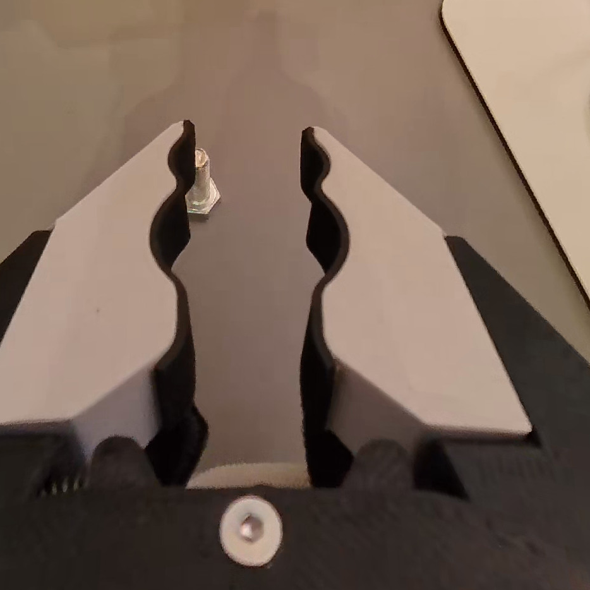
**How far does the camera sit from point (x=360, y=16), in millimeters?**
240

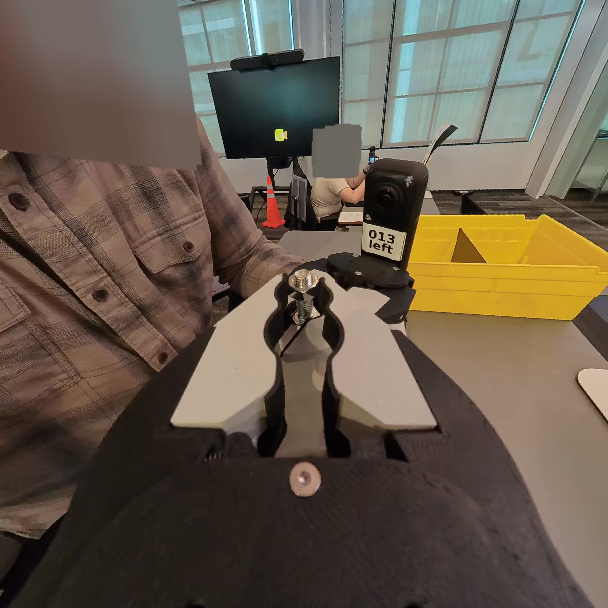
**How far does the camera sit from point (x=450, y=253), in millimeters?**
559

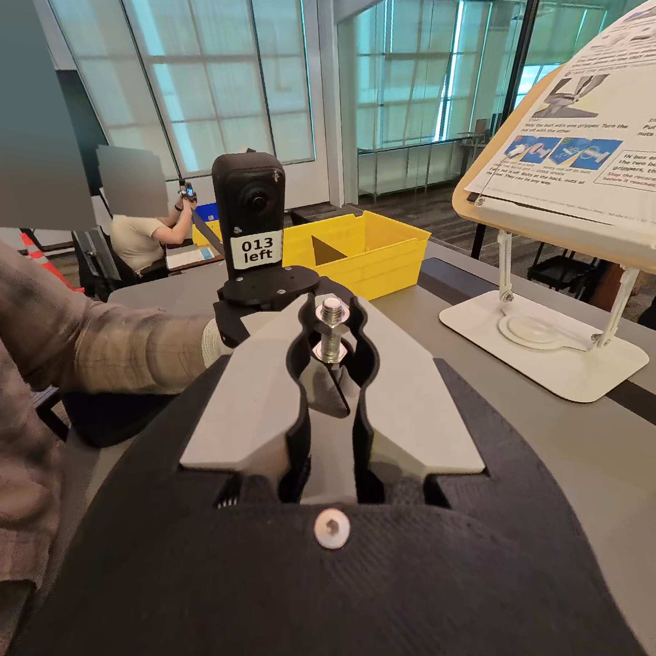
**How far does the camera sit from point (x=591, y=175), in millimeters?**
311

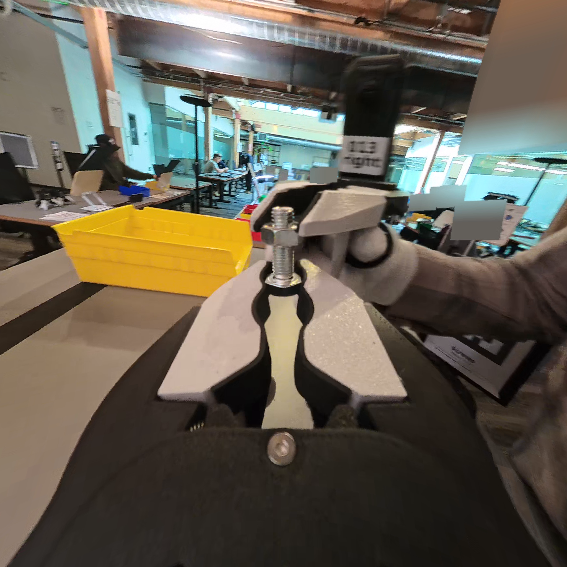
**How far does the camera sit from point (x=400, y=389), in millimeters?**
64

